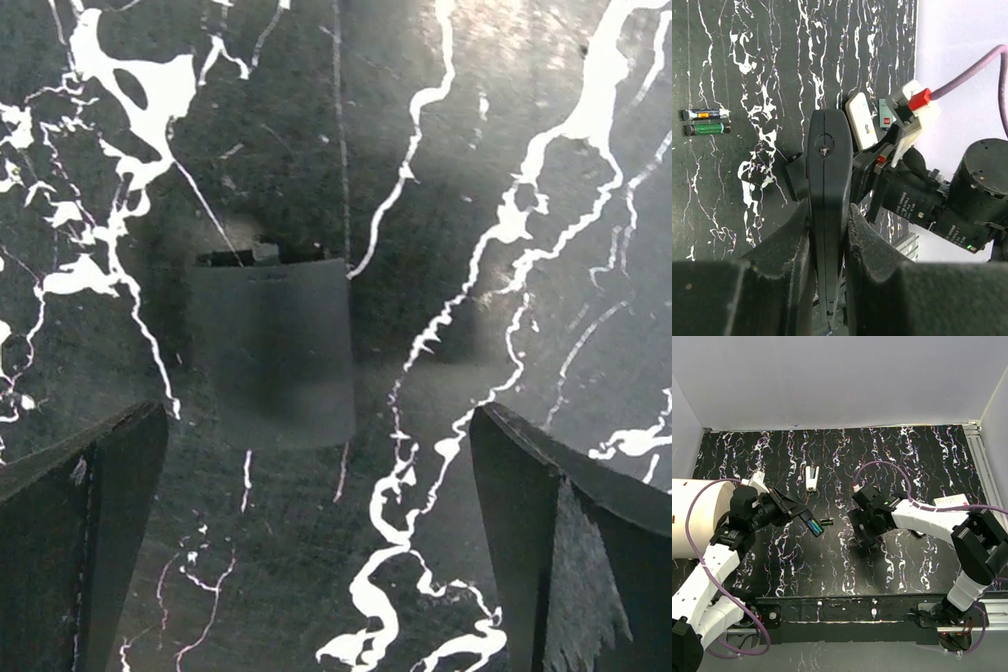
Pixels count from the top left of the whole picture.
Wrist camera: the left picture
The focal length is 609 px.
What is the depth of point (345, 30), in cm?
12.9
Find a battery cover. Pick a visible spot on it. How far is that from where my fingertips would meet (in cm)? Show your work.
Where the fingertips would meet: pixel (314, 414), depth ≈ 14.9 cm
Battery cover: pixel (273, 350), depth ≈ 16.5 cm
Forward = object depth − fingertip depth = 16.5 − 14.9 = 1.6 cm
Right of the fingertips ≈ -1.2 cm
Down from the fingertips ≈ -1.5 cm
Distance = √(forward² + right² + down²) = √(1.6² + (-1.2)² + (-1.5)²) = 2.5 cm
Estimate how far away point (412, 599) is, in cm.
21.2
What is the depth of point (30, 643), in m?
0.08
